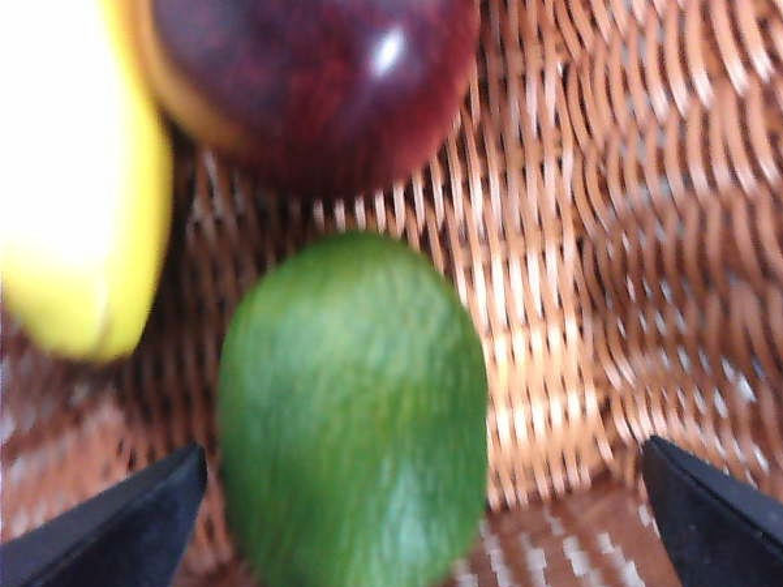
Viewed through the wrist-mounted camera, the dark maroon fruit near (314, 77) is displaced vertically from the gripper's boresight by 3 inches up.
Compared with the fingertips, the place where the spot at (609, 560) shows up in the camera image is lower.
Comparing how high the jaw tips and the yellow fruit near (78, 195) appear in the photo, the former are lower.
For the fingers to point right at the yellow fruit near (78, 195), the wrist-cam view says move up.
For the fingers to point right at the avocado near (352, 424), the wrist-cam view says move up.
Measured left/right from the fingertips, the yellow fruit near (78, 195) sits 3 inches to the left.
